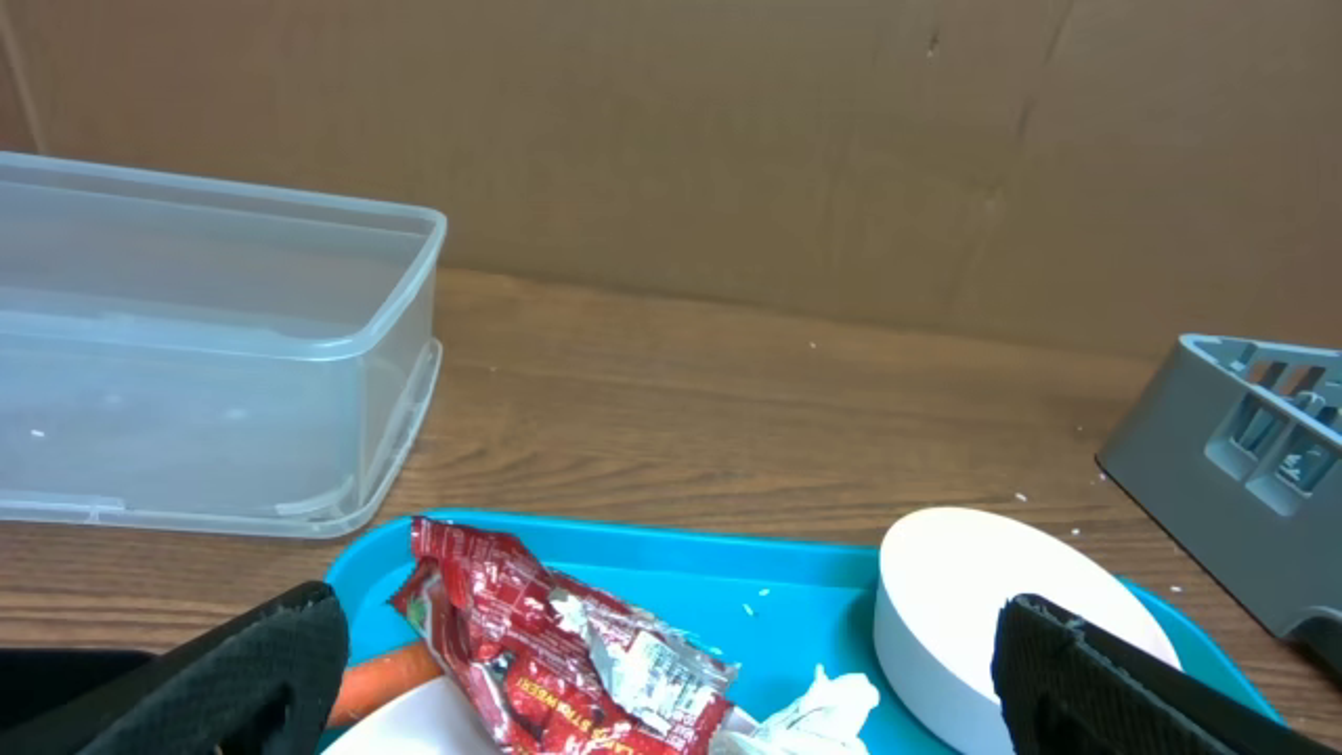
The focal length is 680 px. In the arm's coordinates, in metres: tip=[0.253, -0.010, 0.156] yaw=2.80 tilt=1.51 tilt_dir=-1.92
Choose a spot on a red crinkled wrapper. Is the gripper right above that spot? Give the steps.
Red crinkled wrapper: pixel (477, 594)
Spot straight below the gripper: below the picture
Offset right in the picture ≈ -0.046 m
Offset up in the picture ≈ 0.093 m
Picture right, in the arm's axes = (cos(yaw), sin(yaw)) = (cos(2.80), sin(2.80)) = (-0.942, 0.335)
Picture up, in the arm's axes = (-sin(yaw), cos(yaw)) = (-0.335, -0.942)
Move = offset right × picture right + offset up × picture up = -0.046 × (-0.942, 0.335) + 0.093 × (-0.335, -0.942) = (0.012, -0.103) m
Goal = tip + move = (0.253, -0.010) + (0.012, -0.103) = (0.265, -0.113) m
Distance to move = √(0.012² + (-0.103)²) = 0.104 m
Lined up (within 0.02 m)? 0.104 ≥ 0.02, so no
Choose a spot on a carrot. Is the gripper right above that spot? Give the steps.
Carrot: pixel (388, 674)
Spot straight below the gripper: below the picture
Offset right in the picture ≈ -0.072 m
Offset up in the picture ≈ 0.083 m
Picture right, in the arm's axes = (cos(yaw), sin(yaw)) = (cos(2.80), sin(2.80)) = (-0.942, 0.335)
Picture up, in the arm's axes = (-sin(yaw), cos(yaw)) = (-0.335, -0.942)
Move = offset right × picture right + offset up × picture up = -0.072 × (-0.942, 0.335) + 0.083 × (-0.335, -0.942) = (0.040, -0.102) m
Goal = tip + move = (0.253, -0.010) + (0.040, -0.102) = (0.293, -0.112) m
Distance to move = √(0.040² + (-0.102)²) = 0.110 m
Lined up (within 0.02 m)? 0.110 ≥ 0.02, so no
